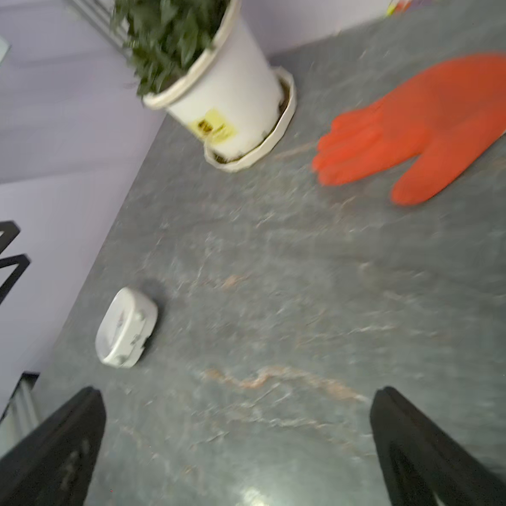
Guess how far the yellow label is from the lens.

0.380 metres

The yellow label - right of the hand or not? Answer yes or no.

no

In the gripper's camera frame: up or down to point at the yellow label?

up

